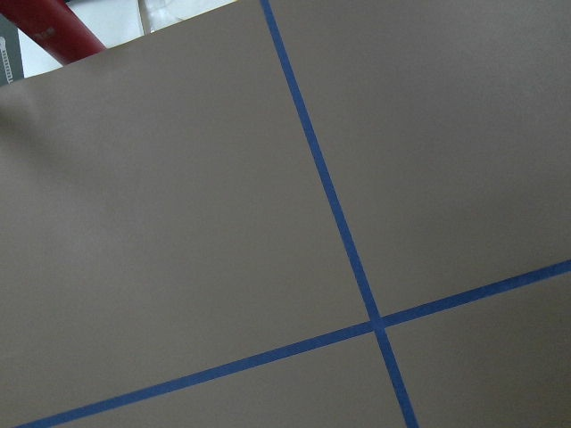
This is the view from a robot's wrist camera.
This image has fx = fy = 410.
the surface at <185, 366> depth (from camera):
41.0 cm
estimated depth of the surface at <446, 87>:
42.9 cm
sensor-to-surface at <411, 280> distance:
39.6 cm
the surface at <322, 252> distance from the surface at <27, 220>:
33.7 cm
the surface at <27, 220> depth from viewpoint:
47.1 cm
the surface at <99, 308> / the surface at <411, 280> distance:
32.1 cm
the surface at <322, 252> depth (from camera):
41.4 cm
